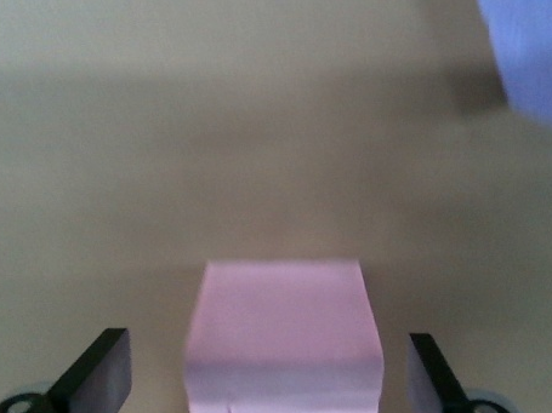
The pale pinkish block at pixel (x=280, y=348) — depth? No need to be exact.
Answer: Around 15 cm.
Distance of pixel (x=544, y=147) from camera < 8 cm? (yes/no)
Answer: No.
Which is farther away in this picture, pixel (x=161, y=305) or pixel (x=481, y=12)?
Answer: Pixel (x=161, y=305).
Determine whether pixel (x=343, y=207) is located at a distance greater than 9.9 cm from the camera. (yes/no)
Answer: Yes.
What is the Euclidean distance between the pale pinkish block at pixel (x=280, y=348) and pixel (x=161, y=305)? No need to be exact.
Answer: Around 8 cm.
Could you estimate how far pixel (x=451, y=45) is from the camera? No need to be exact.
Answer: Around 16 cm.
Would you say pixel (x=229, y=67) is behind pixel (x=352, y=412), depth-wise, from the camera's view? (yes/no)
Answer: Yes.
